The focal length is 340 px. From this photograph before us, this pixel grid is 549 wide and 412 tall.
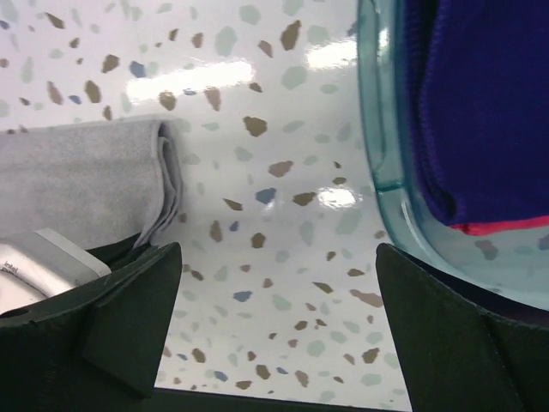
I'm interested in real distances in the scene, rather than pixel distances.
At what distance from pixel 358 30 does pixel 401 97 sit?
3.8cm

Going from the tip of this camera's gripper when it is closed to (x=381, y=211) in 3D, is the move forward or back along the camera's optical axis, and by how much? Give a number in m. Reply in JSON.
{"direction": "forward", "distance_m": 0.030}

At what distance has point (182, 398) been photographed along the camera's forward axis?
0.381 metres

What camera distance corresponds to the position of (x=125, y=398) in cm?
9.7

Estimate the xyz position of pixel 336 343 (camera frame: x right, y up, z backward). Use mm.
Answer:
(51, -122, -311)

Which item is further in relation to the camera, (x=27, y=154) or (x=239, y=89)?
(x=27, y=154)

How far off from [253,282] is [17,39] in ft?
0.968

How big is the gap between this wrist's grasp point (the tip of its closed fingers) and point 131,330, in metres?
0.068

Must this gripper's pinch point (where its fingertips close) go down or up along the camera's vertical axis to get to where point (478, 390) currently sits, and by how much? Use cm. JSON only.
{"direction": "down", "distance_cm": 2.1}

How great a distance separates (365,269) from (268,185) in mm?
106

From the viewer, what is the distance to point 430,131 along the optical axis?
20.7 cm

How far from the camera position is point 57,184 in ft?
1.056

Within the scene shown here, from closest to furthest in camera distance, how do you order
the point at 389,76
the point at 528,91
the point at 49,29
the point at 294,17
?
1. the point at 389,76
2. the point at 528,91
3. the point at 294,17
4. the point at 49,29

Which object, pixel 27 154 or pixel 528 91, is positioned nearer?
pixel 528 91

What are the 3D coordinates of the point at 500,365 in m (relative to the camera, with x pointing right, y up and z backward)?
(0.043, -0.030, -0.066)

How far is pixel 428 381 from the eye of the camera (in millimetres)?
98

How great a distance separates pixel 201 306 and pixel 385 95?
265 mm

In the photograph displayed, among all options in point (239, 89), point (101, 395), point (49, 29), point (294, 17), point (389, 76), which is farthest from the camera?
point (49, 29)

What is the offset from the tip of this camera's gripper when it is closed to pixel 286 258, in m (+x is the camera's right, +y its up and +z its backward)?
(0.006, -0.023, -0.145)

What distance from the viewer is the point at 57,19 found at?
0.274 m

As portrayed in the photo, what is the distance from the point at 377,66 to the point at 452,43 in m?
0.053

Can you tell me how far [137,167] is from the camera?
0.292m

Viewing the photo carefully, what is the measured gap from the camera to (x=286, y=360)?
33.1cm

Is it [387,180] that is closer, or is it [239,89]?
[387,180]

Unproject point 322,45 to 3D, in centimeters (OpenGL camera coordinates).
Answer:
(2.9, 11.6, -23.4)

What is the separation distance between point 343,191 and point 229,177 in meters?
0.095

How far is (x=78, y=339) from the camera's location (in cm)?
7.4
